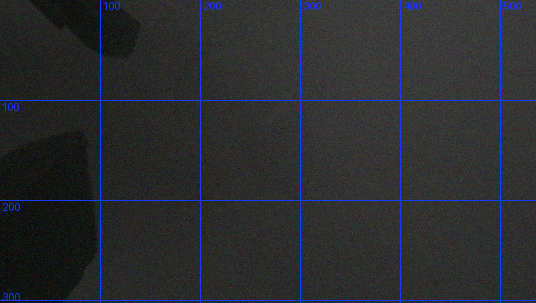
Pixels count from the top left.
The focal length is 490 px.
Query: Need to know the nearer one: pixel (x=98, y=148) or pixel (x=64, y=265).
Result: pixel (x=64, y=265)
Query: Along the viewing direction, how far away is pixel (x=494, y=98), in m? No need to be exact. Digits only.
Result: 0.25
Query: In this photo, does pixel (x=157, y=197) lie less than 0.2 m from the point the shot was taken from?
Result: Nope
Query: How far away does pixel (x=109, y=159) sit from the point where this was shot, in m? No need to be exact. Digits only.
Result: 0.26
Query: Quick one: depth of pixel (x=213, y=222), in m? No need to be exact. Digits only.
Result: 0.23
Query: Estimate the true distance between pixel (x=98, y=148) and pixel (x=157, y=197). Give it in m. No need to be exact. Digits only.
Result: 0.05
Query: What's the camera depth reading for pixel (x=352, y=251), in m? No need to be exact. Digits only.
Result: 0.21
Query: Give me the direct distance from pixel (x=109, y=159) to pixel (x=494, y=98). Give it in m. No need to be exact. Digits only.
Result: 0.20
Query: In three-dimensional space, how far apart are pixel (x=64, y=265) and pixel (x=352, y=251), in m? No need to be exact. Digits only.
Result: 0.15
